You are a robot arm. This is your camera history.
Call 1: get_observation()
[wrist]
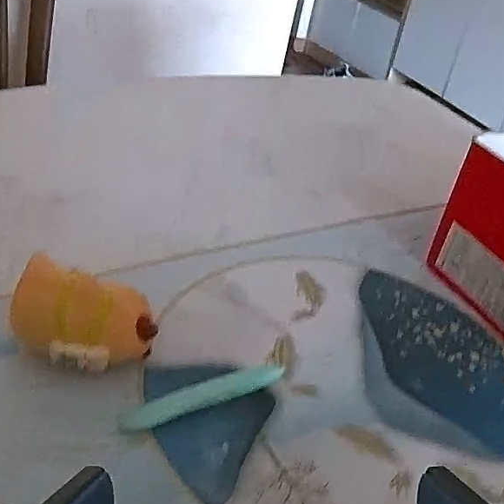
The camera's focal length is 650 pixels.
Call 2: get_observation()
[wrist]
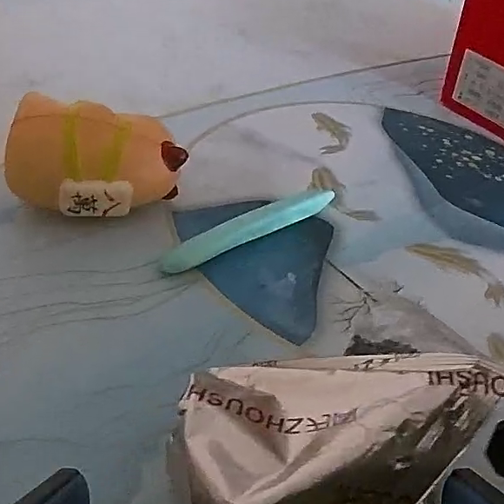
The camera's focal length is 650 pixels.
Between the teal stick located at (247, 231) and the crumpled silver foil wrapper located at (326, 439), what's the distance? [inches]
6.0 inches.
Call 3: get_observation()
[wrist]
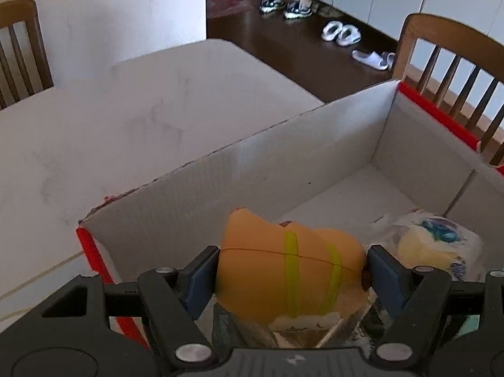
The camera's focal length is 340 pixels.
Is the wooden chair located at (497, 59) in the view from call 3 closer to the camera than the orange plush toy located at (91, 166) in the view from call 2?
No.
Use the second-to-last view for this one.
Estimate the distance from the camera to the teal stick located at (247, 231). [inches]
10.8 inches.
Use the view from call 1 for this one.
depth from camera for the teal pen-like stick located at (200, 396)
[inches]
13.1 inches.
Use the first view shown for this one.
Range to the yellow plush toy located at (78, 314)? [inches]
12.3 inches.
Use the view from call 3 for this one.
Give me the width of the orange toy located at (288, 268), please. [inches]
1.5 inches.
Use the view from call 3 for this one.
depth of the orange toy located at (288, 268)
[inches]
4.7 inches.
